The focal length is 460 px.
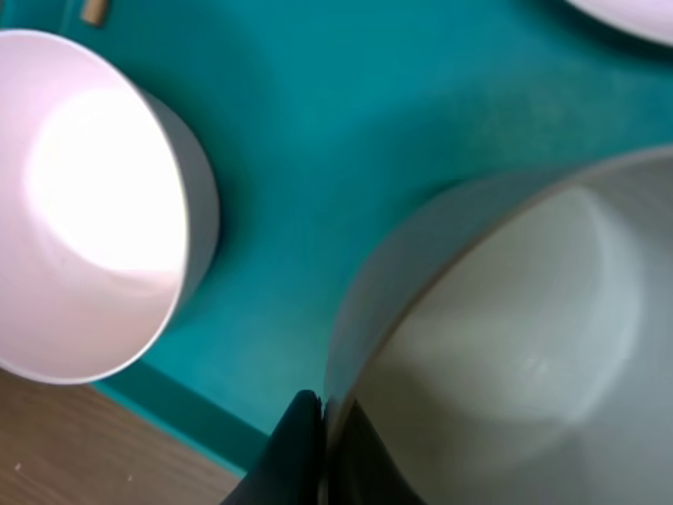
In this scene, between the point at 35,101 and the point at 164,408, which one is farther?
the point at 164,408

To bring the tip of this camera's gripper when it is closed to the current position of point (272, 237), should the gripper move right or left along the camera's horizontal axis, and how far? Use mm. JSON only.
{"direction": "left", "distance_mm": 23}

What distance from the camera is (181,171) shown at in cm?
13.6

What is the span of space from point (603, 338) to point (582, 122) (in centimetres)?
7.0

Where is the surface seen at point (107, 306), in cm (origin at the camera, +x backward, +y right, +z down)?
(-18.5, -9.5, 2.2)

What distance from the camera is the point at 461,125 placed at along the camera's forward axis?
0.160 m

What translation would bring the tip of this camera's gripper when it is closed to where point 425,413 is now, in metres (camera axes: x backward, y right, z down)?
(-0.044, 0.030, 0.014)

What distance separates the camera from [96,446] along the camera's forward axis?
0.229m

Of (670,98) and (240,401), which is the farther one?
(240,401)

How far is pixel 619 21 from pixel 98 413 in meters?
0.268

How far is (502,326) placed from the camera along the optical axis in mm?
143

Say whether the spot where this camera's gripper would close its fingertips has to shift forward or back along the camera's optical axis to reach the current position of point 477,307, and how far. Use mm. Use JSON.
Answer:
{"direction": "forward", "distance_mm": 46}

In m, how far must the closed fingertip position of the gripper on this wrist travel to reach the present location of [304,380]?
0.099

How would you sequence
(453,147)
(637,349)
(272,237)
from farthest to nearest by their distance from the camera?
(272,237), (453,147), (637,349)

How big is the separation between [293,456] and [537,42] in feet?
0.487

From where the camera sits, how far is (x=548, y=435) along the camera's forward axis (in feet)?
0.468

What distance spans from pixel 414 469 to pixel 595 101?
130 millimetres

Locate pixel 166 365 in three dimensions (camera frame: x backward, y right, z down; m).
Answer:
(-0.205, -0.078, 0.052)

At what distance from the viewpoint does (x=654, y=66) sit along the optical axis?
0.475 ft

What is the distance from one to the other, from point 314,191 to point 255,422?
0.106m

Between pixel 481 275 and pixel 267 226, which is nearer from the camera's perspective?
pixel 481 275

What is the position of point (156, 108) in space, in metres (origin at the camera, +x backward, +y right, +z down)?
(-0.143, -0.057, -0.046)

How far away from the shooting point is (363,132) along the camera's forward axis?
0.547 feet

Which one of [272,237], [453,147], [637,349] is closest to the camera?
[637,349]

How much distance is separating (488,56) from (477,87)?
1.0 centimetres

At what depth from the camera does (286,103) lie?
0.559ft

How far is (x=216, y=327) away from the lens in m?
0.196
